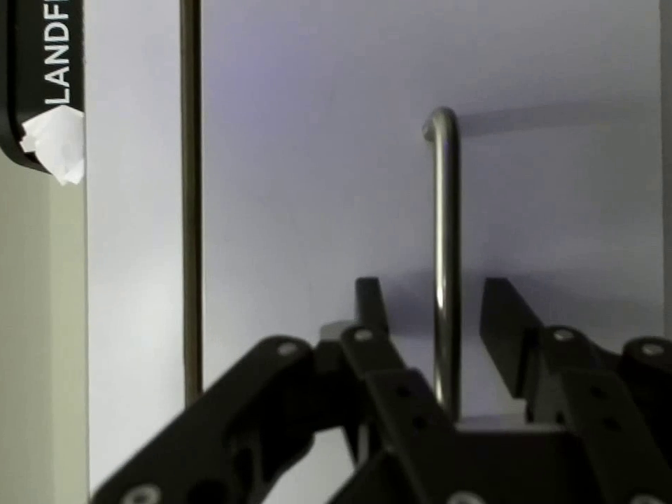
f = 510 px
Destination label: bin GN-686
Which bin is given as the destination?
The destination is bin GN-686.
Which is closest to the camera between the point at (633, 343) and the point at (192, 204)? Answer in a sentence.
Weighing the point at (633, 343) against the point at (192, 204) for camera distance, the nearer is the point at (633, 343).
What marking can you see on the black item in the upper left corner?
White capital letters starting "LANDF"
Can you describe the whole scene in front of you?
A plain, pale panel with a slim, shiny metal bar handle fills most of the view, and your dark gripper fingers are on either side of the bar. A narrow dark gap runs along the panel's left side. In the upper left corner there is a black item with white lettering and a crumpled-looking white piece by it.
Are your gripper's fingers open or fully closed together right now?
Open, with a gap
